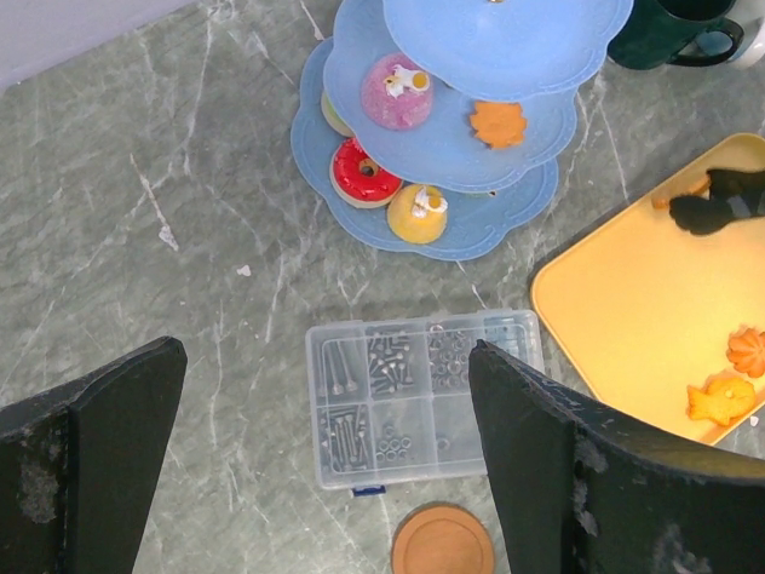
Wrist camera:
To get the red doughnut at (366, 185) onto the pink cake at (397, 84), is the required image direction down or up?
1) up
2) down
1) up
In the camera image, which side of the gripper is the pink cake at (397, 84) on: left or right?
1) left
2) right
2) right
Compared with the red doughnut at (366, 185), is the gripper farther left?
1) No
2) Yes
2) Yes
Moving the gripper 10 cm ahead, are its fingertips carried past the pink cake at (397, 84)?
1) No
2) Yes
1) No
